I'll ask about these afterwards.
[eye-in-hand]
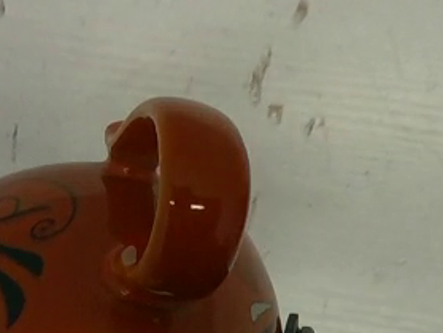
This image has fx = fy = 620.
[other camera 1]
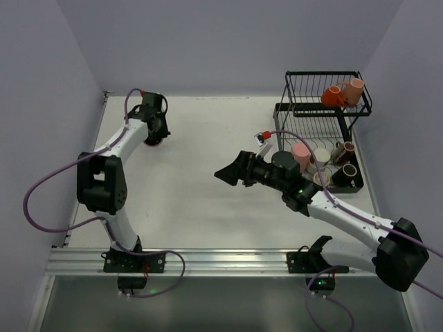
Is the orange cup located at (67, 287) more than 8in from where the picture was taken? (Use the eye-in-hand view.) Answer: no
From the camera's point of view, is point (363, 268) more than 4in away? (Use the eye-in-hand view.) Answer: yes
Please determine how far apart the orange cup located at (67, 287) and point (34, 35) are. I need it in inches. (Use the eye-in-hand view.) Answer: 5.8in
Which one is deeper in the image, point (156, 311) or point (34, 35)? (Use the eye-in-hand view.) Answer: point (34, 35)
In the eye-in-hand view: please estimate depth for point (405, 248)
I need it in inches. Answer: 9.4in
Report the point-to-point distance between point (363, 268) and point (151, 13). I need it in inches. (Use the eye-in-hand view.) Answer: 4.9in
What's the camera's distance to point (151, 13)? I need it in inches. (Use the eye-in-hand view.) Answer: 9.3in
